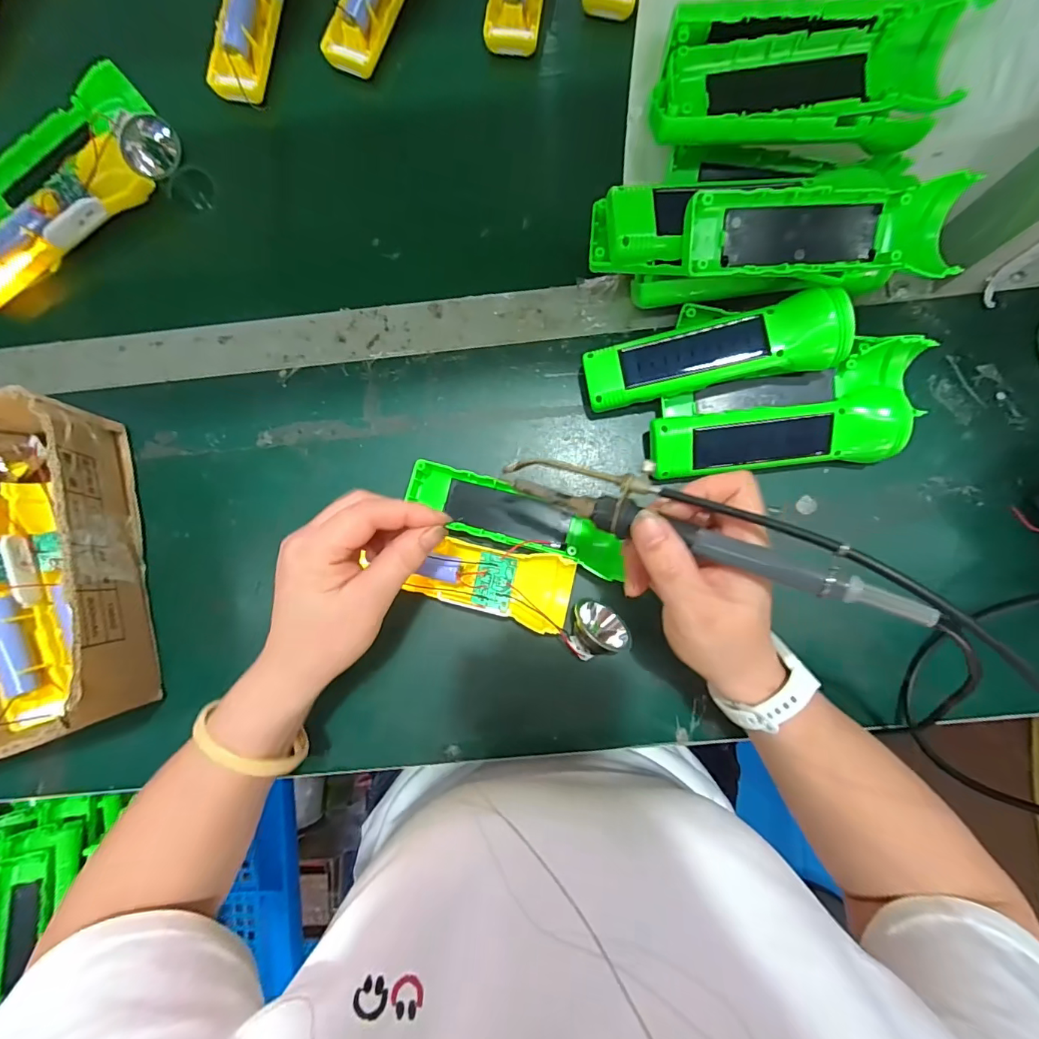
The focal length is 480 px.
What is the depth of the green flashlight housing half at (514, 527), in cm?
33.8
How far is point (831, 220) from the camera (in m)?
0.260
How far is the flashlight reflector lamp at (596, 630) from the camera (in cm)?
32.9
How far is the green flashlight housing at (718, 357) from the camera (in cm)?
32.5
